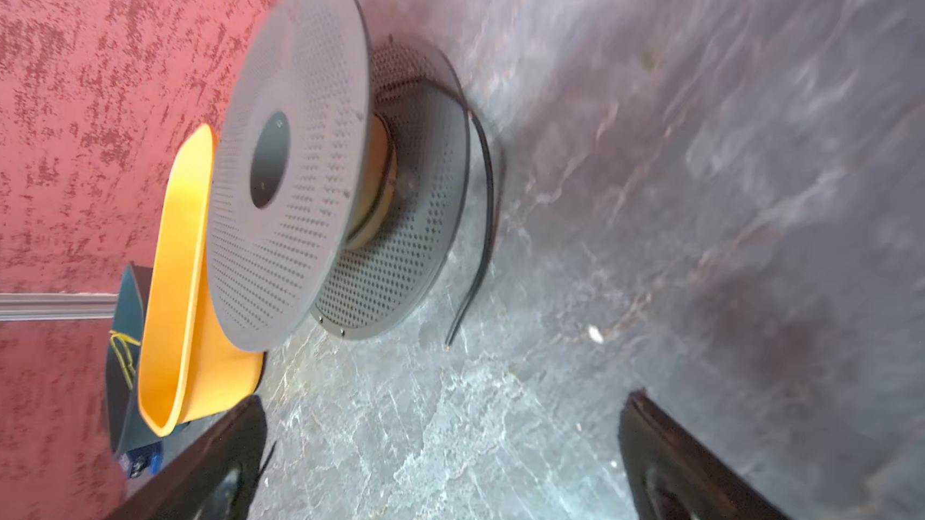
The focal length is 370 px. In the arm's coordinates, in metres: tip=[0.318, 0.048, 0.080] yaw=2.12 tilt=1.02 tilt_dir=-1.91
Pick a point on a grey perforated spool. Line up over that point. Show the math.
Grey perforated spool: at (380, 277)
Spot straight below the gripper: (561, 382)
Gap right in the image ≈ -0.114 m
Gap up in the image ≈ 0.045 m
Image right, in the arm's axes = (cos(yaw), sin(yaw)) = (cos(2.12), sin(2.12)) = (-0.522, 0.853)
Image up, in the arm's axes = (-sin(yaw), cos(yaw)) = (-0.853, -0.522)
Move = gap right * image right + gap up * image up = -0.114 * (-0.522, 0.853) + 0.045 * (-0.853, -0.522) = (0.021, -0.121) m
Target = tip + move = (0.318, 0.048) + (0.021, -0.121) = (0.339, -0.073) m
Length of the move = sqrt(0.021^2 + (-0.121)^2) = 0.123 m
Lined up to begin with (within 0.02 m)? 0.123 >= 0.02, so no
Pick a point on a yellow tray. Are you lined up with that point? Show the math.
Yellow tray: at (197, 374)
Spot straight below the gripper: (561, 382)
Gap right in the image ≈ -0.262 m
Gap up in the image ≈ -0.017 m (measured parallel to the ground, though from here the point appears above the landing spot)
Image right, in the arm's axes = (cos(yaw), sin(yaw)) = (cos(2.12), sin(2.12)) = (-0.522, 0.853)
Image up, in the arm's axes = (-sin(yaw), cos(yaw)) = (-0.853, -0.522)
Move = gap right * image right + gap up * image up = -0.262 * (-0.522, 0.853) + (-0.017) * (-0.853, -0.522) = (0.151, -0.215) m
Target = tip + move = (0.318, 0.048) + (0.151, -0.215) = (0.469, -0.167) m
Length of the move = sqrt(0.151^2 + (-0.215)^2) = 0.263 m
Lined up (within 0.02 m)? 0.263 >= 0.02, so no
